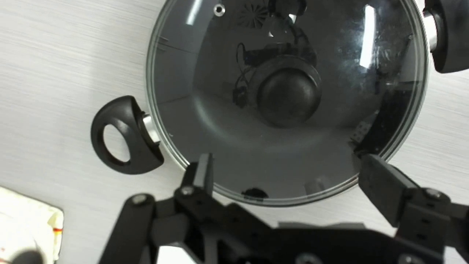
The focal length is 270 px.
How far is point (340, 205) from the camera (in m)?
0.398
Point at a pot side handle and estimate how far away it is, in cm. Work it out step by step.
Pixel: (121, 114)
Edges: (106, 104), (139, 173)
Size in pixels = sqrt((139 - 106)^2 + (173 - 104)^2) = 76 px
Actual size ≈ 8.3 cm
Distance from the camera = focal length * actual size / size in pixels = 270 * 8.3 / 76 = 29.5 cm
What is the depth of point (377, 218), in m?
0.399
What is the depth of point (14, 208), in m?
0.426
